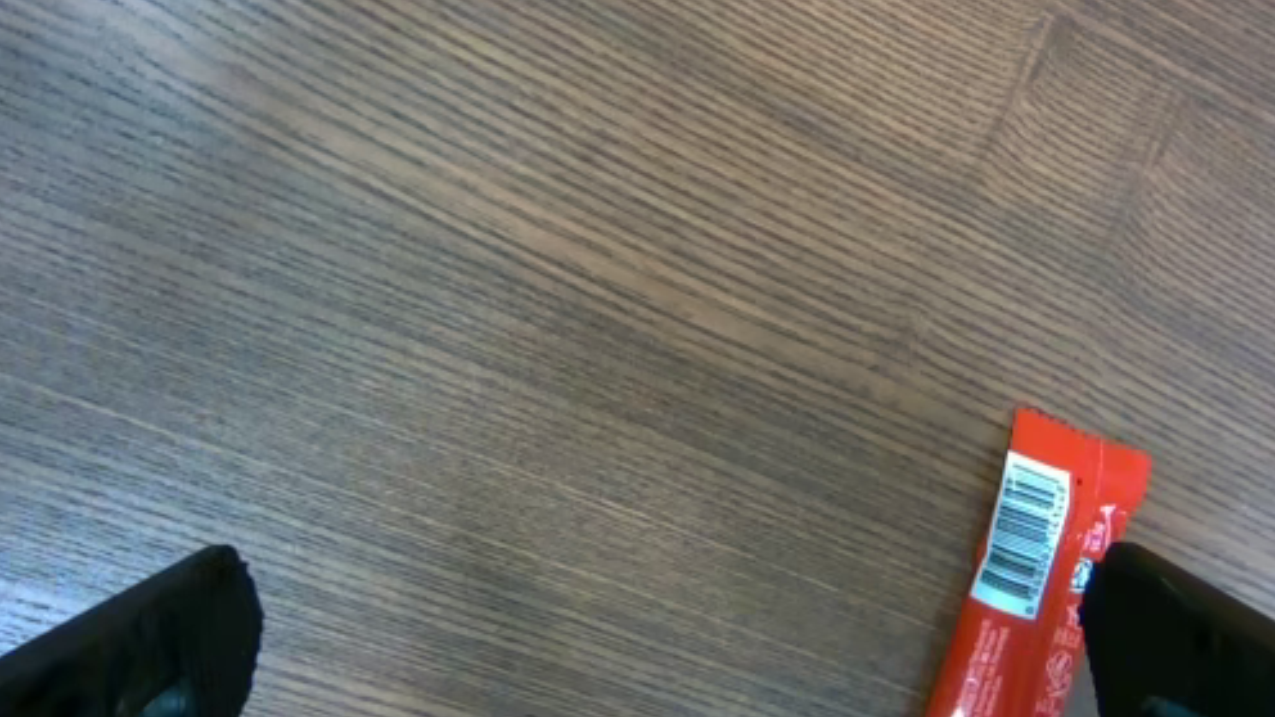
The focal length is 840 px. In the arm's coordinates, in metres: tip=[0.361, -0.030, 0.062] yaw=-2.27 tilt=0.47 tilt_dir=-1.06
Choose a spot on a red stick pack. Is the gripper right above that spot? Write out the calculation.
Red stick pack: at (1075, 476)
Where the gripper would land: (607, 457)
Offset right in the picture ~ 0.102 m
Offset up in the picture ~ -0.006 m
Picture right, in the arm's axes = (cos(yaw), sin(yaw)) = (cos(-2.27), sin(-2.27)) = (-0.644, -0.765)
Picture up, in the arm's axes = (-sin(yaw), cos(yaw)) = (0.765, -0.644)
Move = offset right * picture right + offset up * picture up = 0.102 * (-0.644, -0.765) + (-0.006) * (0.765, -0.644) = (-0.070, -0.074) m
Target = tip + move = (0.361, -0.030) + (-0.070, -0.074) = (0.291, -0.104) m
Length of the move = sqrt((-0.070)**2 + (-0.074)**2) = 0.102 m
Lined up (within 0.02 m)? 0.102 >= 0.02, so no
